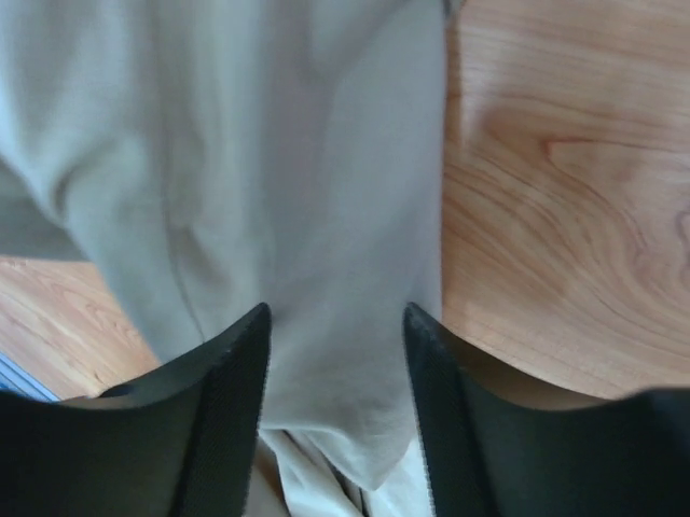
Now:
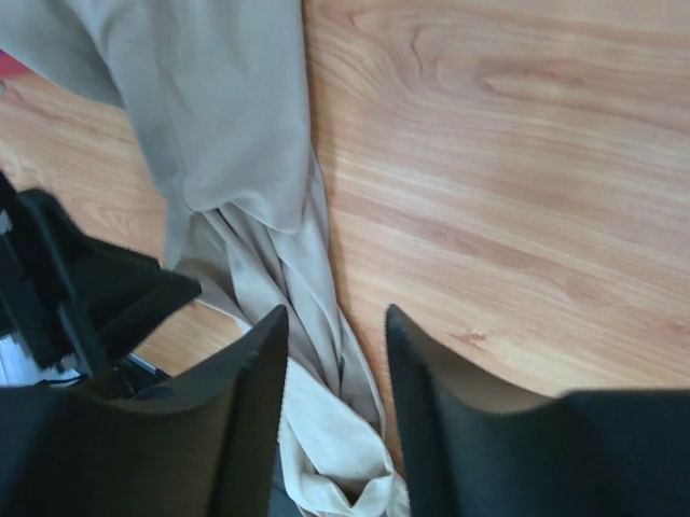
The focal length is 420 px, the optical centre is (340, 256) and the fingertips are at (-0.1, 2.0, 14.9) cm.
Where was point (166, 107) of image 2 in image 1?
[181, 285]
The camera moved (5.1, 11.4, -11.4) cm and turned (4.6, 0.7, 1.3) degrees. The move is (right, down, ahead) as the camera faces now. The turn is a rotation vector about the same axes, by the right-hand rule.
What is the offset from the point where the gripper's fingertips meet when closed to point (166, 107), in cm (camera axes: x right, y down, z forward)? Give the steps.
Match in image 1: (181, 285)
Lens distortion: small
Corrected for the turn = (181, 285) rotated by (-4.6, -0.7, -1.3) degrees = (175, 323)
Shift in y = 323 - 107 = 216 px
Pixels from centre = 323 - 256 = 67 px
Depth = (focal length * move down - pixels from centre * move ahead) / shift = (420 * 11.4 - 67 * (-11.4)) / 216 = (4788 - (-763.8)) / 216 = 5551.8 / 216 = 25.7 cm
Right of the camera ~ -10.8 cm
Down from the camera ~ -9.3 cm
From the fingertips = (right, down, depth) - fingertips = (-10.8, -9.3, 25.7) - (-0.1, 2.0, 14.9) = (-10.7, -11.3, 10.8) cm
Between the fingers? no
